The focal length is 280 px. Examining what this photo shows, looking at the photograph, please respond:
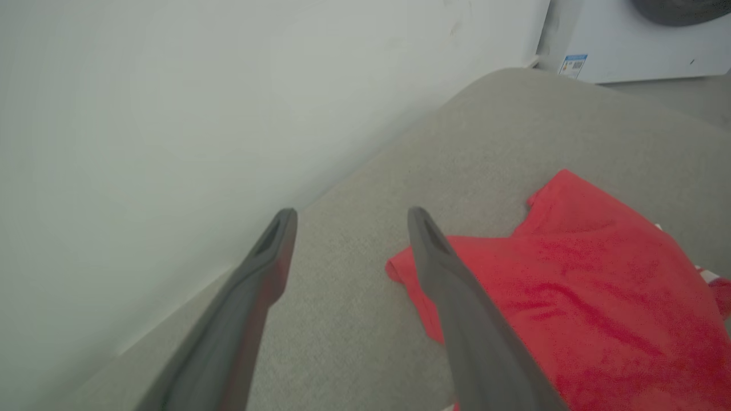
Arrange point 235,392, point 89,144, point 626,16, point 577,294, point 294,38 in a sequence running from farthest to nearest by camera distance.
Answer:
point 626,16, point 294,38, point 89,144, point 577,294, point 235,392

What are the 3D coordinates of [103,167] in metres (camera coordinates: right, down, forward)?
(-0.338, -0.038, 0.351)

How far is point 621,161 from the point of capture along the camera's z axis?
0.387m

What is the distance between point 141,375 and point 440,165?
459mm

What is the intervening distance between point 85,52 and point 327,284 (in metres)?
0.372

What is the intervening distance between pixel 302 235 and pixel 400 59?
1.438 ft

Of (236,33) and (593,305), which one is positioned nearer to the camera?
(593,305)

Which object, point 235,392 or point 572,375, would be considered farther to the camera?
point 572,375

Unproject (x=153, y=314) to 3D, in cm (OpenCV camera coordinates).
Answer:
(-38.9, 21.9, 50.6)

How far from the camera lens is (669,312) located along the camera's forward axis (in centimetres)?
22.0

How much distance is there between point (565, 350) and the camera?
0.227 meters

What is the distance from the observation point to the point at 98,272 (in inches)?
16.06

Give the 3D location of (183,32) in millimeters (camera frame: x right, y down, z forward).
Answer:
(-224, -205, 339)

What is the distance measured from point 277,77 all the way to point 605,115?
55.4 cm

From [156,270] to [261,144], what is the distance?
0.924ft

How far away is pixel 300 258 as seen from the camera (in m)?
0.359

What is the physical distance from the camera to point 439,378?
24.4cm

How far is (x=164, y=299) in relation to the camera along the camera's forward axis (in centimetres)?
50.7

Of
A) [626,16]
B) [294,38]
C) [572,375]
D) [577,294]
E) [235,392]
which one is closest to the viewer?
[235,392]

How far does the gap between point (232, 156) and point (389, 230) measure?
0.291 m

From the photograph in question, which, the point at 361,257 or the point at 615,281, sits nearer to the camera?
the point at 615,281

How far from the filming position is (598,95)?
0.507m

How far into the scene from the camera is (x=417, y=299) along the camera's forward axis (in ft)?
0.918
